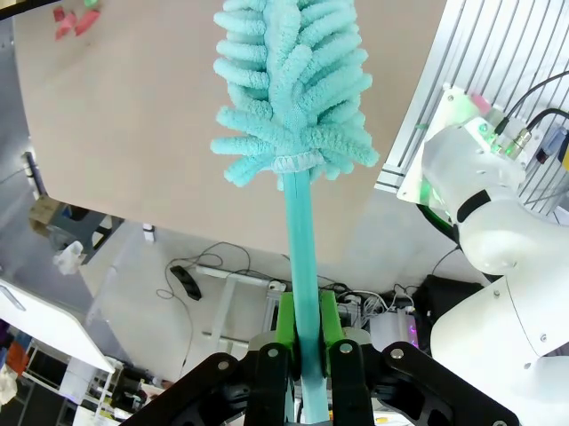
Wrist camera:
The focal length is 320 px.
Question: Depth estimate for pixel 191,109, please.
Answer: 39.7 cm, roughly.

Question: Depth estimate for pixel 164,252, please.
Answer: 200.1 cm, roughly.

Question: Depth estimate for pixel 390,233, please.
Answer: 163.4 cm, roughly.

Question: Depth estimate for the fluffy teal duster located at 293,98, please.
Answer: 9.8 cm, roughly.

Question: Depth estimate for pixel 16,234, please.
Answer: 214.8 cm, roughly.

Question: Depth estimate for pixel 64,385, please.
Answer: 333.4 cm, roughly.

